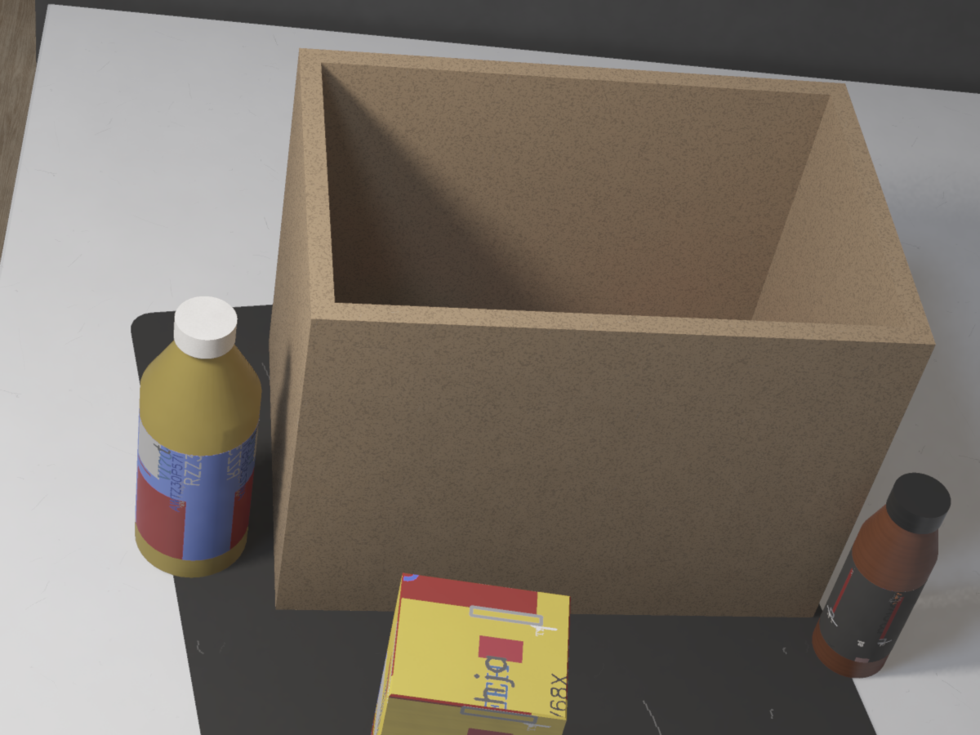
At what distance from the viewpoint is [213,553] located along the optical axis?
104.1 cm

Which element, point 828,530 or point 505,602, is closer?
point 505,602

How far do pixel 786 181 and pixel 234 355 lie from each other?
34.2 cm

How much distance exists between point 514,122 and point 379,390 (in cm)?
20.7

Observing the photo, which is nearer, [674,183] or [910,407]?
[674,183]

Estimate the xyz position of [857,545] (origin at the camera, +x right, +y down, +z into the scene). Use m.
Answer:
(0.192, 0.093, 1.023)

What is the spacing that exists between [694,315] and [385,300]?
0.618 ft

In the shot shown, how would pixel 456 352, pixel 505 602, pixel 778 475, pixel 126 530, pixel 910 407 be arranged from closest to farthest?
pixel 505 602 < pixel 456 352 < pixel 778 475 < pixel 126 530 < pixel 910 407

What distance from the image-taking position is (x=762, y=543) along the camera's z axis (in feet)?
3.423

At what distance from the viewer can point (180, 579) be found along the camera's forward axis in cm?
105.0

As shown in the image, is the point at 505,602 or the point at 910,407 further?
the point at 910,407

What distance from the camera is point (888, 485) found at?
117.8 centimetres

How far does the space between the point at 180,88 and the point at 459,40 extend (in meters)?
0.216

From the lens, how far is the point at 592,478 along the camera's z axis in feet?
3.251

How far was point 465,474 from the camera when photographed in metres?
0.979

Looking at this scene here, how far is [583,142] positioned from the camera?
3.532 feet

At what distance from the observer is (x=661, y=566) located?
1050 mm

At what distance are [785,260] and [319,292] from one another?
0.342 metres

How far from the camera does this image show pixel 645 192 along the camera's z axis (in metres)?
1.108

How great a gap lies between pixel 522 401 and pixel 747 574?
0.197 metres

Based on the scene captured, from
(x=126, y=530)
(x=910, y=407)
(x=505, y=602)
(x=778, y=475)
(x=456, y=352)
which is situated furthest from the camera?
(x=910, y=407)

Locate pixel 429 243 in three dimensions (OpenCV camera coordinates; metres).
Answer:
(-0.035, -0.071, 1.121)

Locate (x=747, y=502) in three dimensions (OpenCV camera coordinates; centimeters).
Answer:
(13.4, 7.0, 101.7)
